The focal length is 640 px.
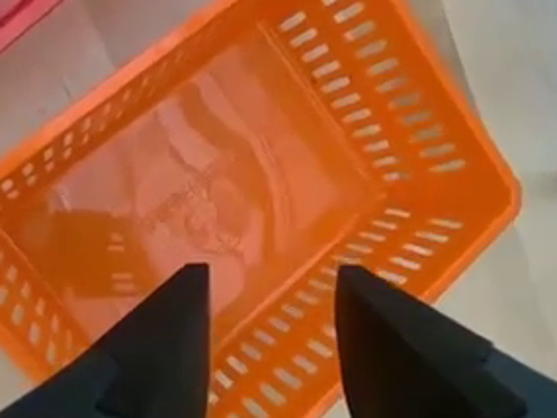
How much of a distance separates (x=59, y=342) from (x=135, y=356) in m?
0.132

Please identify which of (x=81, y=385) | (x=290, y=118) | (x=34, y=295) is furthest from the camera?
(x=290, y=118)

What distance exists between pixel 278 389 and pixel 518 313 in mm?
144

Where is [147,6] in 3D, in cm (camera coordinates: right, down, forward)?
(-4.7, -7.3, 22.3)

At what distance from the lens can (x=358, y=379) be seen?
9.5 cm

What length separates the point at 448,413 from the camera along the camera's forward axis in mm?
69

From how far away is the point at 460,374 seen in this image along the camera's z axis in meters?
0.072

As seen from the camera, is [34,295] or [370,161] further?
[370,161]

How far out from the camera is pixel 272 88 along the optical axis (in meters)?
0.242

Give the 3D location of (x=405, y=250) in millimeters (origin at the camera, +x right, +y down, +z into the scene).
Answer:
(44, 15, 227)

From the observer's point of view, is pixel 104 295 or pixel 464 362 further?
pixel 104 295

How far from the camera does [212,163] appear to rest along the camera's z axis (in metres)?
0.232

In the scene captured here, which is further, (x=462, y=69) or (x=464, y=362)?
(x=462, y=69)

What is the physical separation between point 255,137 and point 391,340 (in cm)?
16.3

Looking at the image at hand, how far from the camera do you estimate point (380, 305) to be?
91 millimetres

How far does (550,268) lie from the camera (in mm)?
299

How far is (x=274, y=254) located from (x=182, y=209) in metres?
0.040

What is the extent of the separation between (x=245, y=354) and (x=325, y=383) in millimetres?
47

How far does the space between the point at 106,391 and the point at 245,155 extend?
0.178 m

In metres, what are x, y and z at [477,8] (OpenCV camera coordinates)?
(0.086, -0.087, 0.283)

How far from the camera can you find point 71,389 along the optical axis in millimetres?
63

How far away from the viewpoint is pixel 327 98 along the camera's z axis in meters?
0.246

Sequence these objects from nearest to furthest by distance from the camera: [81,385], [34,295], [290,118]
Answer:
[81,385]
[34,295]
[290,118]
